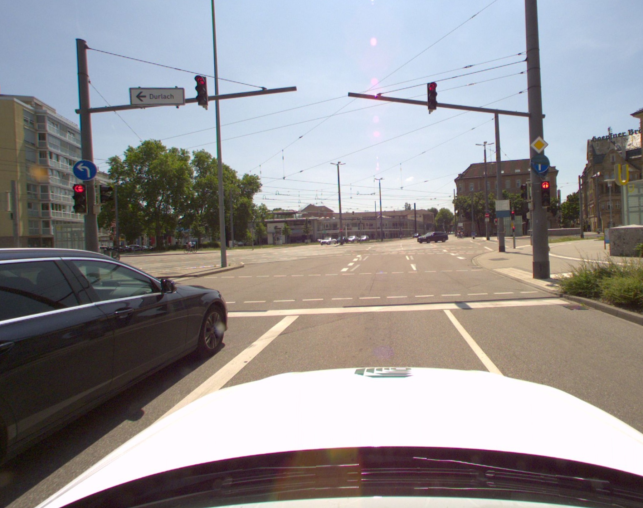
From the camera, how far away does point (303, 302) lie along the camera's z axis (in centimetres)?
849

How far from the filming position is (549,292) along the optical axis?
8.18 m

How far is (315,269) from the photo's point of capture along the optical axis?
17.1 m

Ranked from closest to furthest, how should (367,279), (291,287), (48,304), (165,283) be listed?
(48,304) → (165,283) → (291,287) → (367,279)

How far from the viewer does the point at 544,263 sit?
14032mm

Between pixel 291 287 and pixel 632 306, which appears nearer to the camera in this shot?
pixel 632 306

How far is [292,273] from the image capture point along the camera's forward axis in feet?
51.9

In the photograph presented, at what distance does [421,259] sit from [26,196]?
63.0 meters

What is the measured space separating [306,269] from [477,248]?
18.6 metres

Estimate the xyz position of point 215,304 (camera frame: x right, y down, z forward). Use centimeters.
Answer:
(-140, 68, 512)

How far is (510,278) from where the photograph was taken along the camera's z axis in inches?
439

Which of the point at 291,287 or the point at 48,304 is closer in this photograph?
the point at 48,304

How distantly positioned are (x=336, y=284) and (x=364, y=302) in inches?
138

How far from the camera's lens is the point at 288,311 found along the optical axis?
748 cm

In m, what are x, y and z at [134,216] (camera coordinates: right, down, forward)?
(-31.60, -6.50, 66.09)

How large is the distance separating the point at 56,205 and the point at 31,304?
72828 mm

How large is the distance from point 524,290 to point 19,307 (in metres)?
9.59

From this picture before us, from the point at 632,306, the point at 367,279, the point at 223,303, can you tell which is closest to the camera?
the point at 223,303

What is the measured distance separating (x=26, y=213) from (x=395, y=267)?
63.1 m

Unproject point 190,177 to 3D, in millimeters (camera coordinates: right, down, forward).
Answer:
(-24187, -14399, 70435)

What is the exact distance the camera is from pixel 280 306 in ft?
26.6

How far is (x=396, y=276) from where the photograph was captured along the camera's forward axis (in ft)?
42.6

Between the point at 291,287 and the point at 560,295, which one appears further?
the point at 291,287
